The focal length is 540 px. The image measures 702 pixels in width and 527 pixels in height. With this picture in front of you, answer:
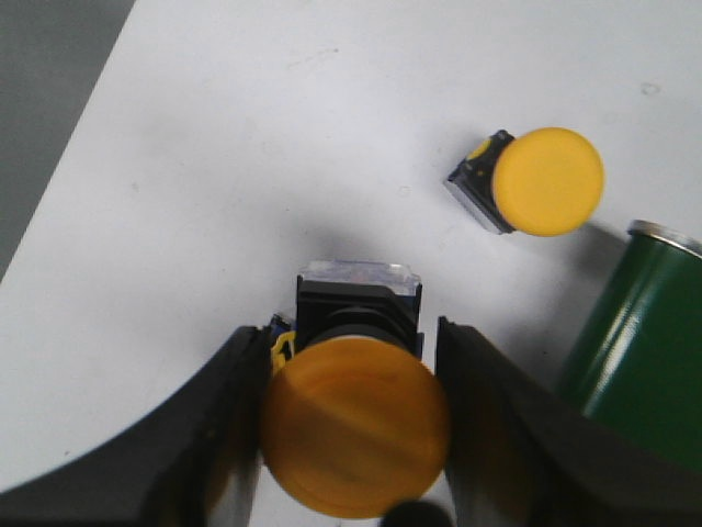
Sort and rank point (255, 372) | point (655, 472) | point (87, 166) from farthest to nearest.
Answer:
point (87, 166) > point (255, 372) > point (655, 472)

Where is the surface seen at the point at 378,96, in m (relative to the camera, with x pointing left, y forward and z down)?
(-0.013, 0.256, -0.068)

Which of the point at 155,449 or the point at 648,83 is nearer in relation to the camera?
the point at 155,449

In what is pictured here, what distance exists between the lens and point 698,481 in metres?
0.064

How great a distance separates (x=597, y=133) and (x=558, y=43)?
0.047 meters

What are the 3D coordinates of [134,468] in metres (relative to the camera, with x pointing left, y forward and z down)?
(0.026, 0.066, 0.028)

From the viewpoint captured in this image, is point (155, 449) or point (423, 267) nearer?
point (155, 449)

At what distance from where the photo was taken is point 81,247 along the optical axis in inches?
10.02

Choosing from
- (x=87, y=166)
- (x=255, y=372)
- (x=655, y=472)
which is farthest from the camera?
(x=87, y=166)

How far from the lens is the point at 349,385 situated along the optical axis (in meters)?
0.101

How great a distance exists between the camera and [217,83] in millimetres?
252

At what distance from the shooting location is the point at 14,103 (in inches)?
33.99

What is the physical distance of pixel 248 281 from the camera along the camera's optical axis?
0.855 feet

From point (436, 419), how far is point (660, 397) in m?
0.141

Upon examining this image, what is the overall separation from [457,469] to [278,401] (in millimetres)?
38

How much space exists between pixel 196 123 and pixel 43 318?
117 mm

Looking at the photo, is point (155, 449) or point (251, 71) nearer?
point (155, 449)

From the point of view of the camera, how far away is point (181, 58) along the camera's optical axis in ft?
0.819

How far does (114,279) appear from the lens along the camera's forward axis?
0.842 feet

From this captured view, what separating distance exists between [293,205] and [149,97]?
8.2cm

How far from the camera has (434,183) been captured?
261mm

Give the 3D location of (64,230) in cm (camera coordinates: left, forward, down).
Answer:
(13.5, 25.3, -0.4)

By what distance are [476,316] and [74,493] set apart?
0.746 ft
